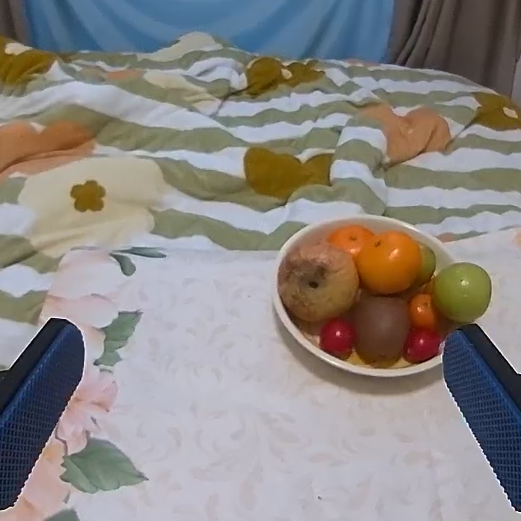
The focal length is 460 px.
In a list sorted by increasing x-coordinate, would an object exactly at the image centre come before or after the green apple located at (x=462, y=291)?
before
If the camera pans left, will the green apple drift toward the middle of the frame?
no
